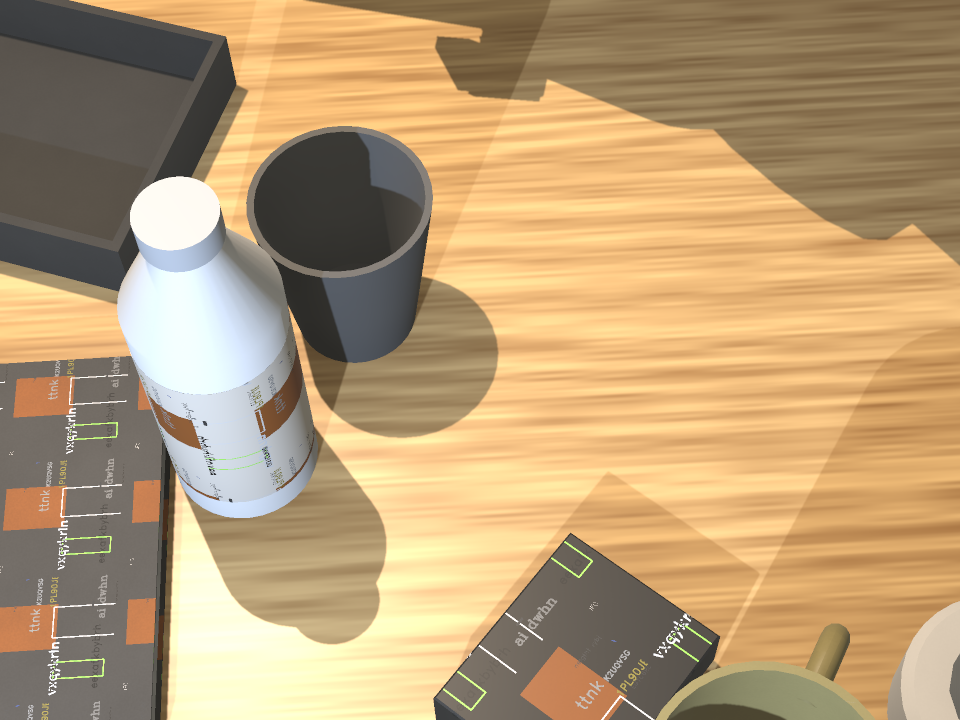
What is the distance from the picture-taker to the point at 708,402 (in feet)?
2.38

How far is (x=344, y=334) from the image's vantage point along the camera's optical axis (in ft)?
2.33

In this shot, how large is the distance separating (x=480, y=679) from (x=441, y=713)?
0.068 feet

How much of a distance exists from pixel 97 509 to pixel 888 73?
1.374 ft

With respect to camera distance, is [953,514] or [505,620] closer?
[505,620]

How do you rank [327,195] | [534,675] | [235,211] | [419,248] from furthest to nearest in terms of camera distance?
[235,211] → [327,195] → [419,248] → [534,675]

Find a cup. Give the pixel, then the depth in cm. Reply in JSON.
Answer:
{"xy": [345, 226], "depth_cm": 74.2}

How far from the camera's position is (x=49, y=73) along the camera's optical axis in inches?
32.32

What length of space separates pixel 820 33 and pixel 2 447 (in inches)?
16.83

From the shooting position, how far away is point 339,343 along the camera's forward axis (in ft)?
2.37

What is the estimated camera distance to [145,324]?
23.43 inches

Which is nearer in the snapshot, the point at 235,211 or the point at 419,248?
the point at 419,248

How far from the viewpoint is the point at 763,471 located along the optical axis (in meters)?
0.71

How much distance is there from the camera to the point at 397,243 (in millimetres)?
738

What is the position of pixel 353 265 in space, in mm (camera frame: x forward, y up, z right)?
(760, 42, -56)

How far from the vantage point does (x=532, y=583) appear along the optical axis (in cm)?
65.7

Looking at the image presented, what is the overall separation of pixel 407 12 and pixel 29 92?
185 millimetres

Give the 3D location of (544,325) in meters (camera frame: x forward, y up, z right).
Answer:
(0.747, 0.015, 0.028)
